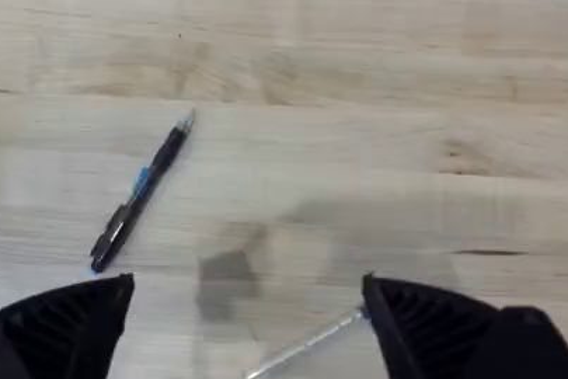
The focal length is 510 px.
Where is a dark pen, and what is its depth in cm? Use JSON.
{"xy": [126, 215], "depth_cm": 39.6}
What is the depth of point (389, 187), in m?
0.394
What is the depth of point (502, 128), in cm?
39.0
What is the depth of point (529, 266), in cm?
38.9
